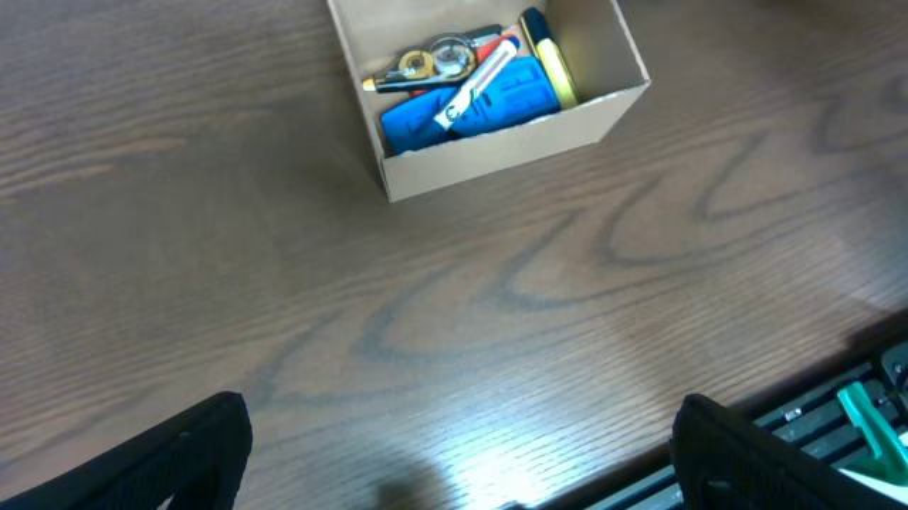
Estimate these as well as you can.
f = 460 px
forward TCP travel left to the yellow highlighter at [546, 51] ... 14.1 in.
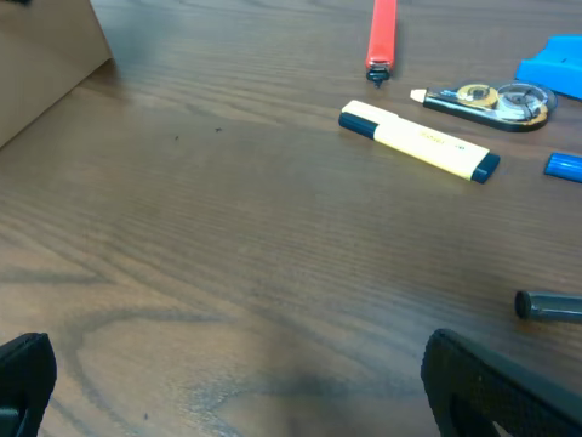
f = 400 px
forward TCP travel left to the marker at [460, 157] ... 7.4 in.
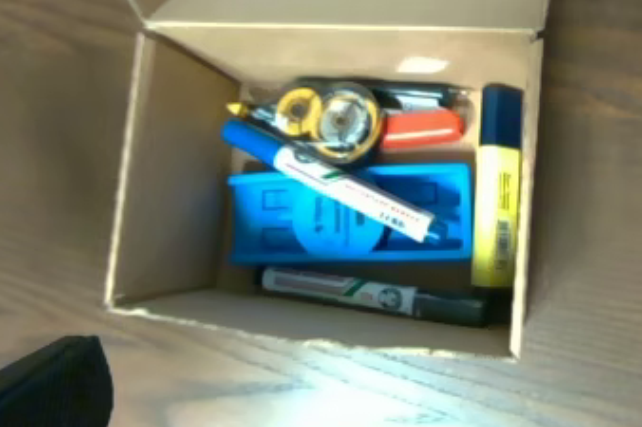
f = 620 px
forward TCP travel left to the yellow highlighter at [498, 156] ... 9.0 in.
